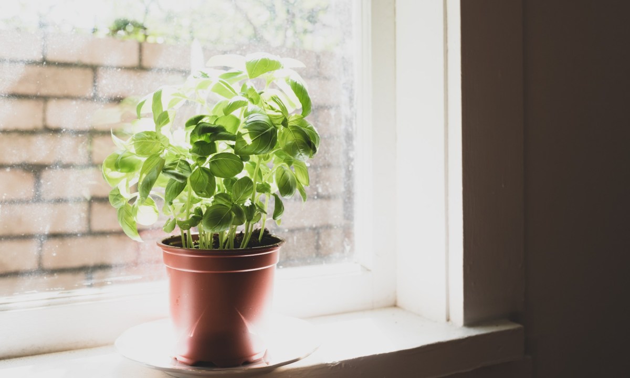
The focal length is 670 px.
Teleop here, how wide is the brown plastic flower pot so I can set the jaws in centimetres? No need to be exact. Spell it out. Twelve centimetres
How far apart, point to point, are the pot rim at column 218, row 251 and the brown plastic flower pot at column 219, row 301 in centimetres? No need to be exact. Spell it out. Five centimetres
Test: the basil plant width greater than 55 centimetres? No
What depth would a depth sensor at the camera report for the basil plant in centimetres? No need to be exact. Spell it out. Sixty-eight centimetres
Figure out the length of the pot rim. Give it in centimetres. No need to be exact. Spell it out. Thirteen centimetres
